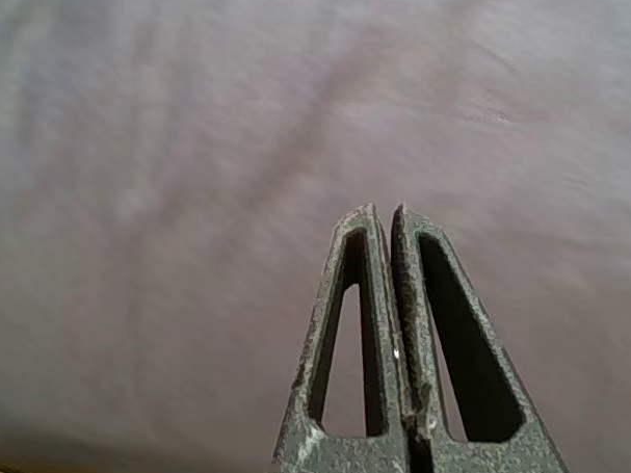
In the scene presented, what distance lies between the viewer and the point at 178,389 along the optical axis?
10.77 inches

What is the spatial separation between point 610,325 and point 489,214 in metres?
0.07

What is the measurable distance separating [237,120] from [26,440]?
6.41 inches

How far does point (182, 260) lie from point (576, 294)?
6.42 inches

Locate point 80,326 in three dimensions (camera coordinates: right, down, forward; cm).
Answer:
(-9.6, 3.7, 27.7)

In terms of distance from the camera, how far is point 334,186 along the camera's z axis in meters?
0.29

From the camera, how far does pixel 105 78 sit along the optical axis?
12.06 inches

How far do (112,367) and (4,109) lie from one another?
0.411 ft

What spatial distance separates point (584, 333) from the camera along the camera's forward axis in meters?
0.27

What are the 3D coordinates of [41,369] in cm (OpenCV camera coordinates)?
(-11.2, 5.4, 27.7)

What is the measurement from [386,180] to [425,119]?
0.04 m

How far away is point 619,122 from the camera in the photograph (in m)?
0.30

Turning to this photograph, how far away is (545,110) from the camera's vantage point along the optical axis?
30.2 centimetres

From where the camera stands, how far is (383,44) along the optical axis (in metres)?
0.31

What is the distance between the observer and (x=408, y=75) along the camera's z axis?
30.8 cm

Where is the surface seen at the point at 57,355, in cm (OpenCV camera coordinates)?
(-10.5, 4.8, 27.7)

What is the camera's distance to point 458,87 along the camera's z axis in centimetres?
30.6

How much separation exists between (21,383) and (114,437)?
0.145ft
